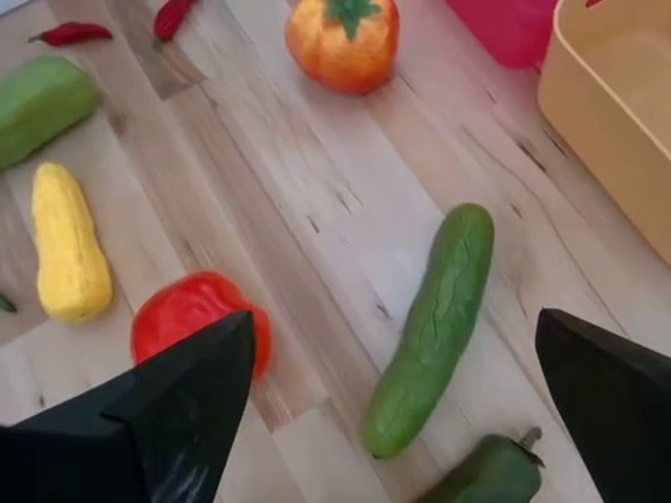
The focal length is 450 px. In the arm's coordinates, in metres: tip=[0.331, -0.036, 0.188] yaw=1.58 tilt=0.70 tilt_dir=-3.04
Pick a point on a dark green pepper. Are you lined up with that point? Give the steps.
Dark green pepper: at (489, 472)
Where the gripper would land if lowered straight down: (396, 379)
Error right in the image ~ 0.050 m
Error up in the image ~ -0.048 m
Image right, in the arm's axes = (cos(yaw), sin(yaw)) = (cos(1.58), sin(1.58)) = (-0.009, 1.000)
Image up, in the arm's axes = (-sin(yaw), cos(yaw)) = (-1.000, -0.009)
Move = error right * image right + error up * image up = 0.050 * (-0.009, 1.000) + (-0.048) * (-1.000, -0.009) = (0.048, 0.050) m
New position = tip + move = (0.331, -0.036) + (0.048, 0.050) = (0.379, 0.014) m
Length of the move = sqrt(0.048**2 + 0.050**2) = 0.069 m
Lined up (within 0.02 m)? 0.069 >= 0.02, so no
